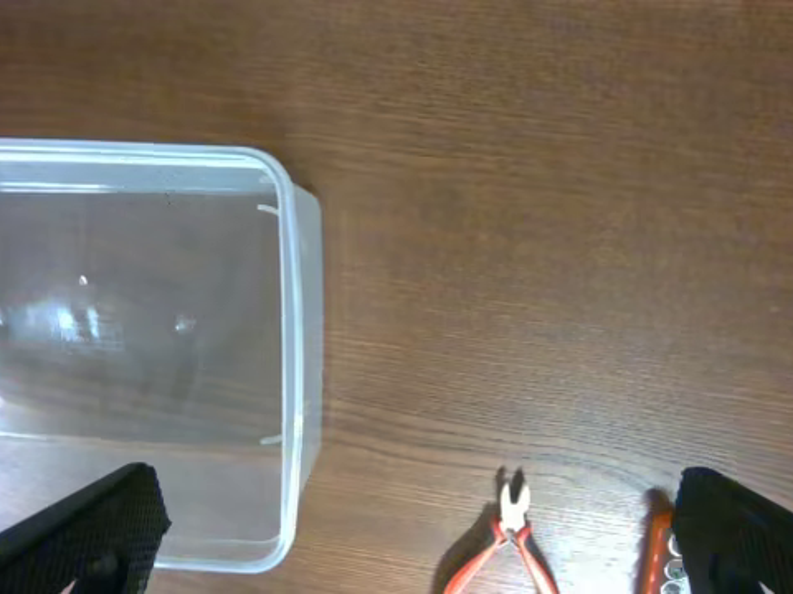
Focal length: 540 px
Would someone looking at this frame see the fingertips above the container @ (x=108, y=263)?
no
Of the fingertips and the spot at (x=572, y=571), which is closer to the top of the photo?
the fingertips
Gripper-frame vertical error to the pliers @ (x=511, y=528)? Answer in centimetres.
down: 19.2
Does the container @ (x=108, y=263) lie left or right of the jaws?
left
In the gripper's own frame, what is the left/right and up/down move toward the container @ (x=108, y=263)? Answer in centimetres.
left: 18.9; down: 4.7
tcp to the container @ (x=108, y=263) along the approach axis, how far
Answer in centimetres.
23.2
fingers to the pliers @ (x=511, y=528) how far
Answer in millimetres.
260
